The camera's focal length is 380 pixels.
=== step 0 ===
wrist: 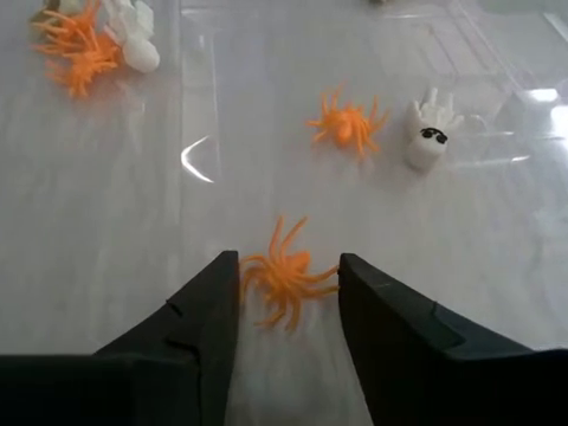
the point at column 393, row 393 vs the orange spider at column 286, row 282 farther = The orange spider at column 286, row 282.
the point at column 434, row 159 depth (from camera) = 0.133 m.
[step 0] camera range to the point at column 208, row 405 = 0.066 m.
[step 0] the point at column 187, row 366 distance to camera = 0.053 m.
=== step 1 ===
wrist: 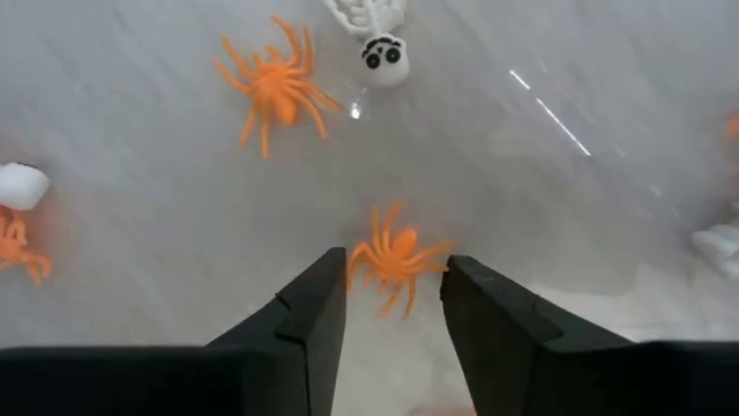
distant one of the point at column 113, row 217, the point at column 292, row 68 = The point at column 113, row 217.
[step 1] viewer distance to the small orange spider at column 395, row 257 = 0.107 m.
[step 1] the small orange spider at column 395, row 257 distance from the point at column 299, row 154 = 0.040 m.
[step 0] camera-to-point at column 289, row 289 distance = 0.110 m.
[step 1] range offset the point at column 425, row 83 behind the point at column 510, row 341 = 0.026 m.
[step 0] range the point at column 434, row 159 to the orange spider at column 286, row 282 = 0.067 m.
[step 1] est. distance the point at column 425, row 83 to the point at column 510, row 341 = 0.063 m.
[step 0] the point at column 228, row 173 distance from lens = 0.129 m.
